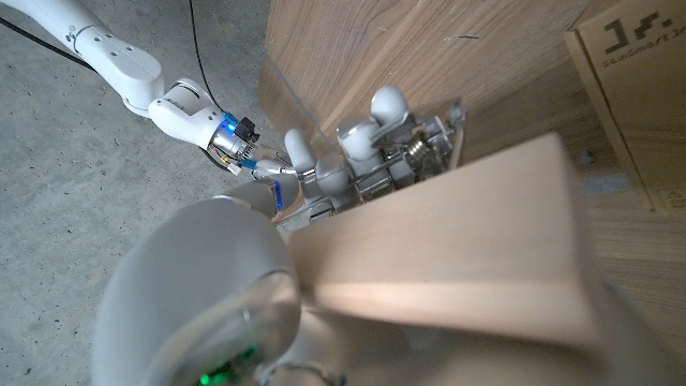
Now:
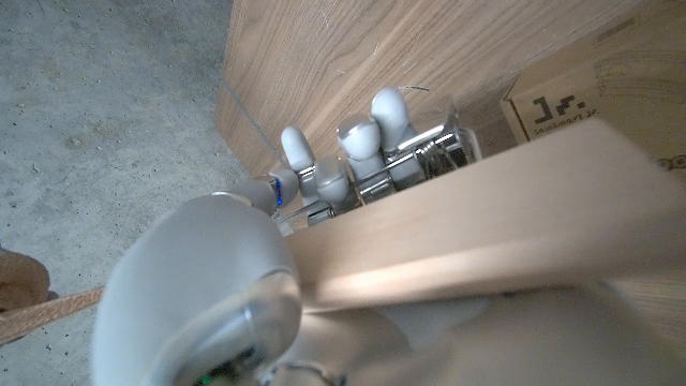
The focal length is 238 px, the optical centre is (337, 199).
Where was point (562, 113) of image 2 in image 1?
[641, 36]
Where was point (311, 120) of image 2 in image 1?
[350, 85]
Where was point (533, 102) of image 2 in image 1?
[605, 28]
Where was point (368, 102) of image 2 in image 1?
[410, 59]
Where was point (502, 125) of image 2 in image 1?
[563, 68]
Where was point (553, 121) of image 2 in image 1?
[629, 48]
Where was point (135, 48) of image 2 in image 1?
[188, 30]
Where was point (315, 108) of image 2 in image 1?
[355, 73]
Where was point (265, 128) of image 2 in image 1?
[304, 98]
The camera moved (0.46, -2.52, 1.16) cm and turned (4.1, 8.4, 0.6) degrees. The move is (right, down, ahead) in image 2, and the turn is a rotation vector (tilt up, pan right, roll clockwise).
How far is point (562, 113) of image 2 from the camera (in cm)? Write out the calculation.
Match in image 1: (641, 36)
Lens distortion: small, but non-square pixels can throw off triangulation
Depth ~ 15.5 cm
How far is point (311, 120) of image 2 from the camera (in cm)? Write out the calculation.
Match in image 1: (350, 85)
Lens distortion: small, but non-square pixels can throw off triangulation
Depth ~ 42.5 cm
